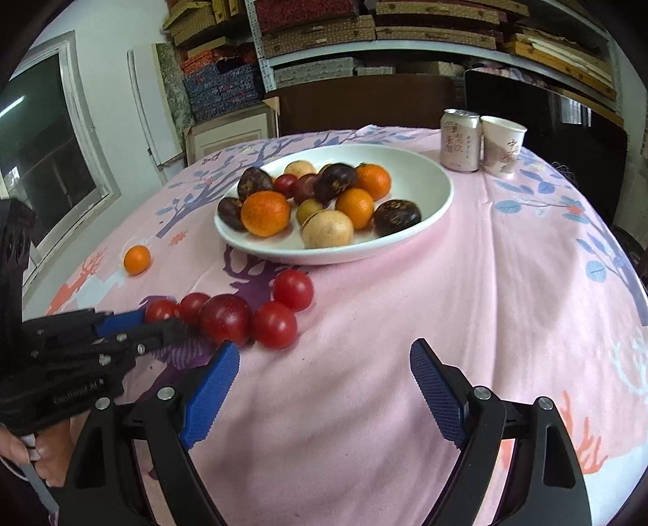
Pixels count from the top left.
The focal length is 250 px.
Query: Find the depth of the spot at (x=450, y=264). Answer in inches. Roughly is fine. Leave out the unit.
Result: 7
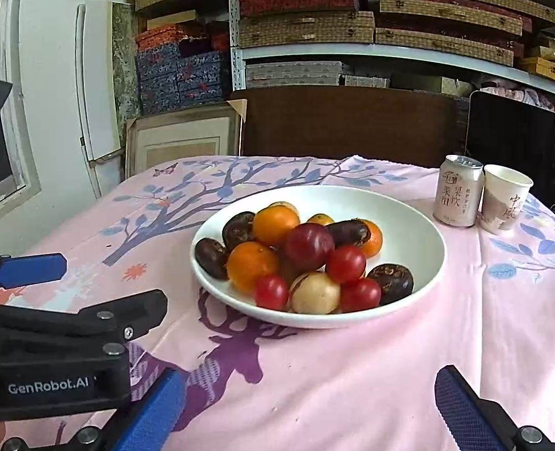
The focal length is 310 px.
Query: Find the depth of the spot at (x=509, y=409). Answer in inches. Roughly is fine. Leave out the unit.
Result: 6
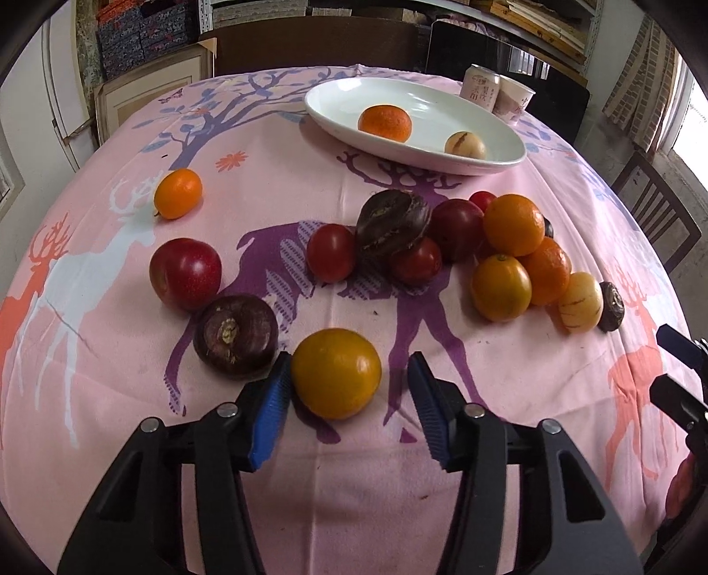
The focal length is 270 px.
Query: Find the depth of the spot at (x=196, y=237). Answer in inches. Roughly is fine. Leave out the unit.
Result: 7
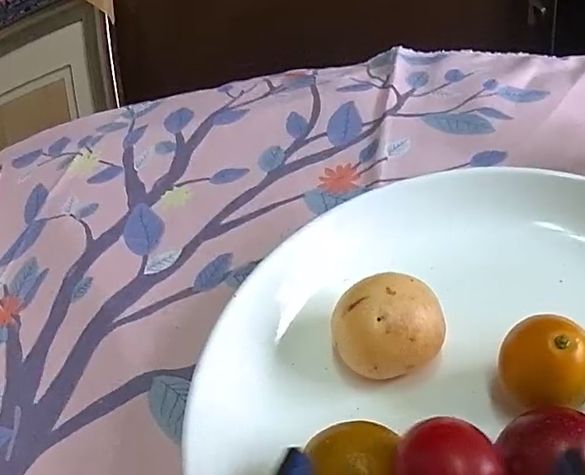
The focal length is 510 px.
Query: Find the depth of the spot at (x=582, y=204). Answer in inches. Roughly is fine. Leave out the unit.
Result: 9
